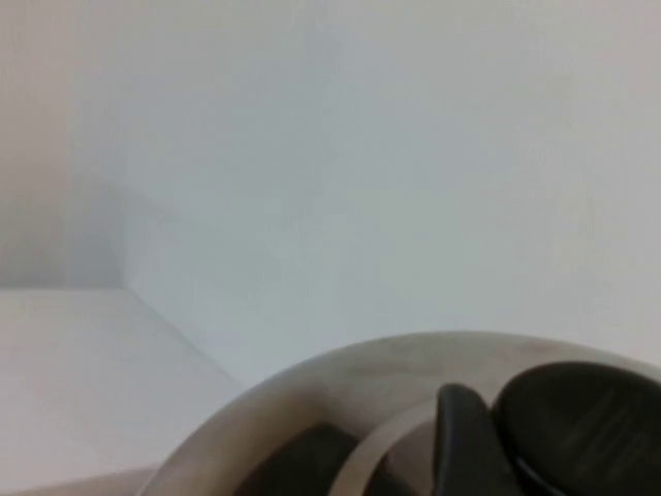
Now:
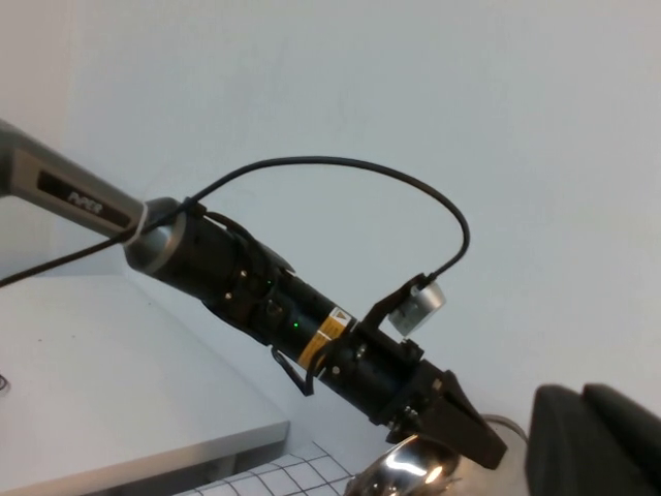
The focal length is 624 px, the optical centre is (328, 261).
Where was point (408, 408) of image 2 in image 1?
moved
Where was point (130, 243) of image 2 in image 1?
moved
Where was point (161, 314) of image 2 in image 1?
[142, 324]
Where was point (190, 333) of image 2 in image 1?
[171, 343]
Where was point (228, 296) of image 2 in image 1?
moved
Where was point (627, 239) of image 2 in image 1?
out of view
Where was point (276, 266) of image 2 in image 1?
moved
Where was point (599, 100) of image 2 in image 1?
out of view
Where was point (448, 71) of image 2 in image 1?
out of view
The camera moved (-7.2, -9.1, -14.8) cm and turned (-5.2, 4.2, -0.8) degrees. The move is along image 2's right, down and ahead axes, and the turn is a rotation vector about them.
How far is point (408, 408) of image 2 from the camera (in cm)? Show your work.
Match in image 1: it moved, so can't triangulate
Depth ≈ 42.5 cm
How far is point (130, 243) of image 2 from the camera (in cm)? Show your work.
Match in image 1: it moved, so can't triangulate
Depth ≈ 41.0 cm
